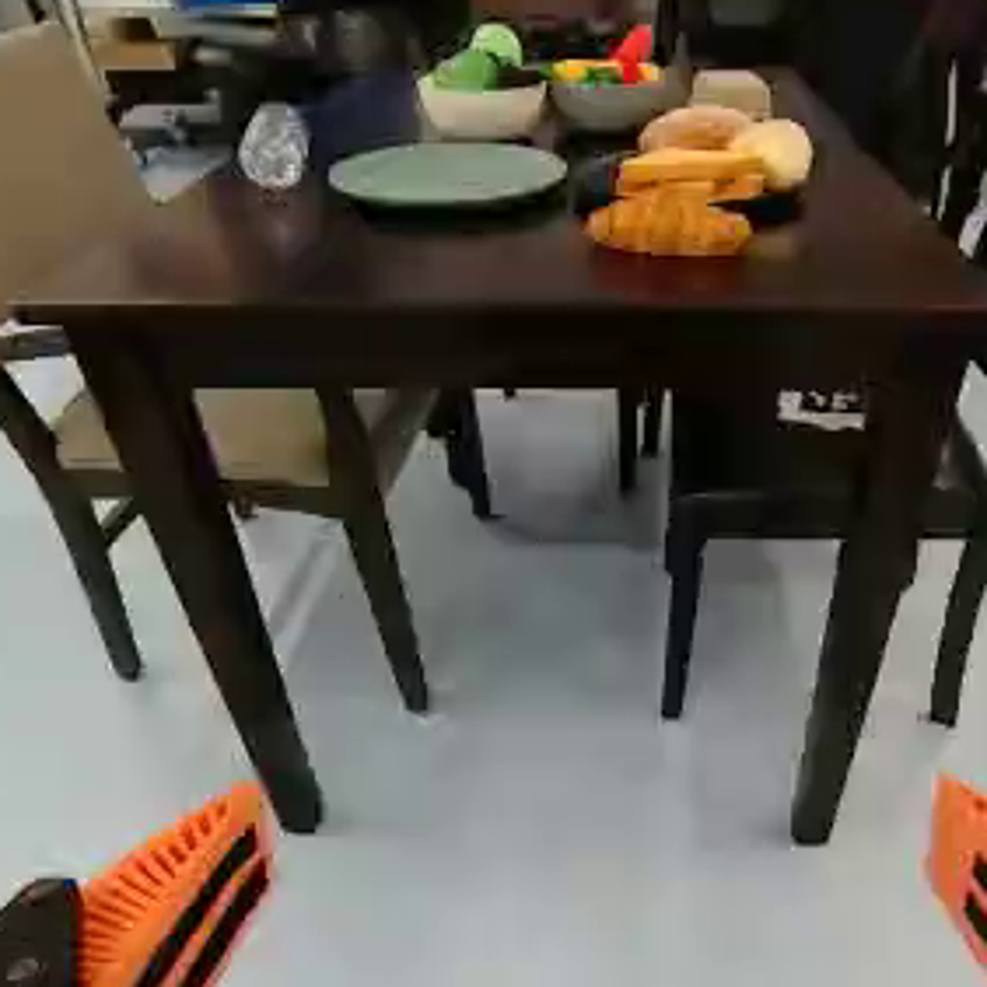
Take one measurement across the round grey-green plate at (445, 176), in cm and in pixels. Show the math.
True size: about 24.1 cm
Endpoints: (330, 176), (565, 176)
Size in pixels = 565 - 330 = 235 px
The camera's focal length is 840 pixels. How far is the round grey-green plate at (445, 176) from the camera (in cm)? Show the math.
Depth = focal length * true size / size in pixels = 840 * 24.1 / 235 = 86.1 cm
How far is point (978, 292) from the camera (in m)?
0.643
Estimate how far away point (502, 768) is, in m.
1.167
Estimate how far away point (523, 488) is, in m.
1.708
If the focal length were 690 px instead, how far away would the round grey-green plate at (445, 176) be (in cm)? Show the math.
Depth = focal length * true size / size in pixels = 690 * 24.1 / 235 = 70.8 cm
